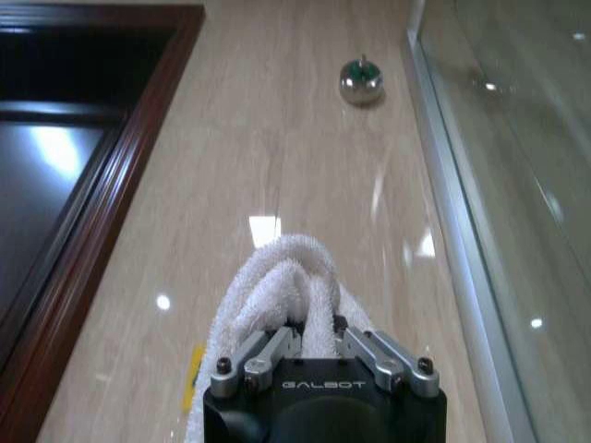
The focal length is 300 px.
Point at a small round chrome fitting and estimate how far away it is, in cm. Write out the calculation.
Location: (362, 82)
Endpoints: (340, 82), (382, 77)
Size in pixels = sqrt((382 - 340)^2 + (82 - 77)^2) = 42 px
Real size: about 9.0 cm
Distance = focal length * real size / size in pixels = 300 * 9.0 / 42 = 64.3 cm
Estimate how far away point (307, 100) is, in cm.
64.4
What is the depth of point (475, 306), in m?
0.383
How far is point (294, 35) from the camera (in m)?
0.775
